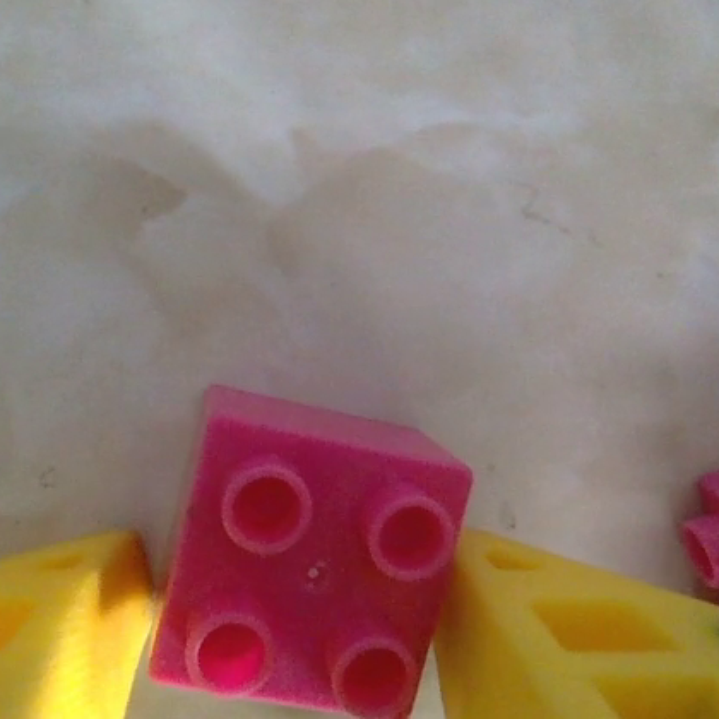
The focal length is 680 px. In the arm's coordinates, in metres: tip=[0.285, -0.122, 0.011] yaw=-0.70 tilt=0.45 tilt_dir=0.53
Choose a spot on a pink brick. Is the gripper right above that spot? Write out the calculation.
Pink brick: at (310, 577)
Going straight down, the gripper lands at: (283, 559)
Gap right in the picture ≈ 0.000 m
Gap up in the picture ≈ 0.005 m (measured in the arm's xy plane; from this camera angle, the point appears below the landing spot)
Picture right, in the arm's axes = (cos(yaw), sin(yaw)) = (cos(-0.70), sin(-0.70)) = (0.765, -0.644)
Picture up, in the arm's axes = (-sin(yaw), cos(yaw)) = (0.644, 0.765)
Move = gap right * picture right + gap up * picture up = 0.000 * (0.765, -0.644) + 0.005 * (0.644, 0.765) = (0.003, 0.004) m
Goal = tip + move = (0.285, -0.122) + (0.003, 0.004) = (0.288, -0.118) m
Length of the move = sqrt(0.003^2 + 0.004^2) = 0.005 m
Lined up (within 0.02 m)? 0.005 < 0.02, so yes
